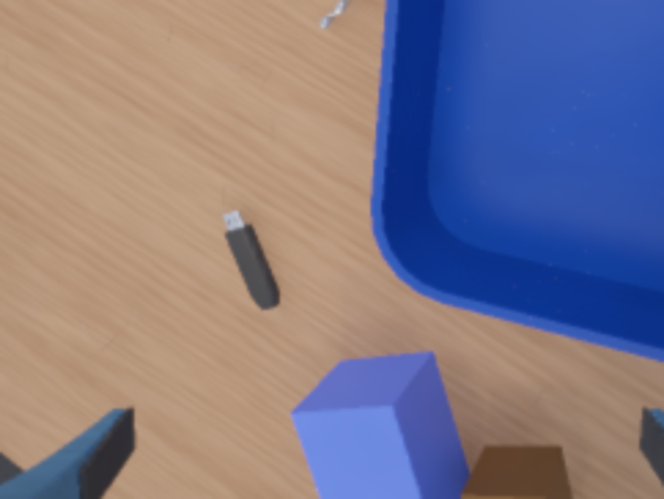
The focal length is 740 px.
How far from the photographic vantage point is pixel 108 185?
0.333 meters

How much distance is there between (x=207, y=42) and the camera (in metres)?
0.284

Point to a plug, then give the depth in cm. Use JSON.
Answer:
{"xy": [251, 261], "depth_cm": 30.1}

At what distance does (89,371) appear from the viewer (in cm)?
38.1

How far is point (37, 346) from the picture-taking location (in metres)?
0.393

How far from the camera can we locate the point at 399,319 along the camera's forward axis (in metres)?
0.286

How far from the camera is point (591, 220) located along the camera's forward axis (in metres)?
0.234

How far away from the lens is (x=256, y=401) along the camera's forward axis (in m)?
0.336

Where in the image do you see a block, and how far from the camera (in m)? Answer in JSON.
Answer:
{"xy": [385, 451], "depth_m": 0.258}
